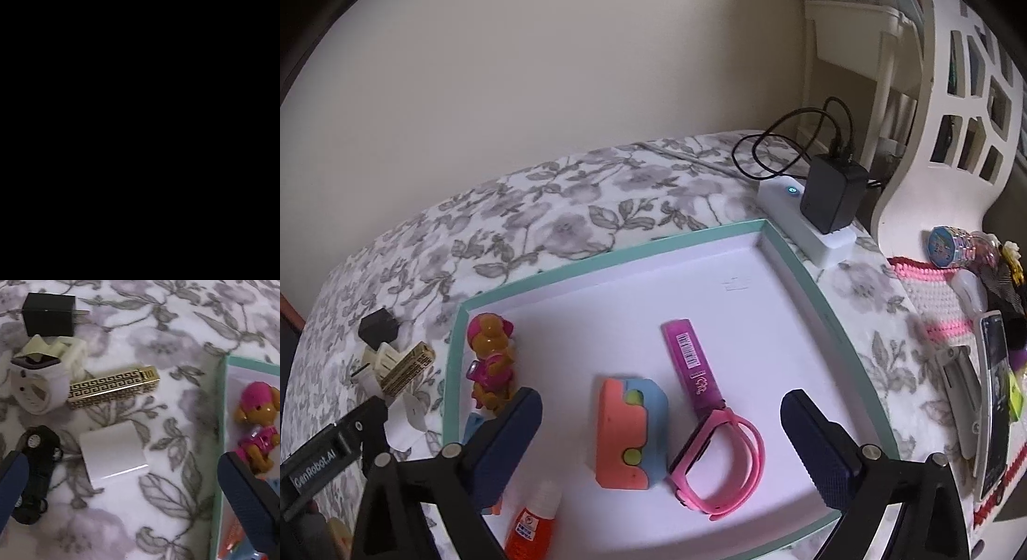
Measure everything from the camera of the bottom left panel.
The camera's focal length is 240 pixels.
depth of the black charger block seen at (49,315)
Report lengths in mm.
219
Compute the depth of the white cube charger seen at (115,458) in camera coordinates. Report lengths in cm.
16.2
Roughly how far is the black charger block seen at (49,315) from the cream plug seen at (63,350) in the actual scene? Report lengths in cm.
4.4
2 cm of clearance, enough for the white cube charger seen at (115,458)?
no
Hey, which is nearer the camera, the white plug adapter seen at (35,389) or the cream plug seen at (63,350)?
white plug adapter
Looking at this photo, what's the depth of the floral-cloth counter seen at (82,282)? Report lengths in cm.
28.7
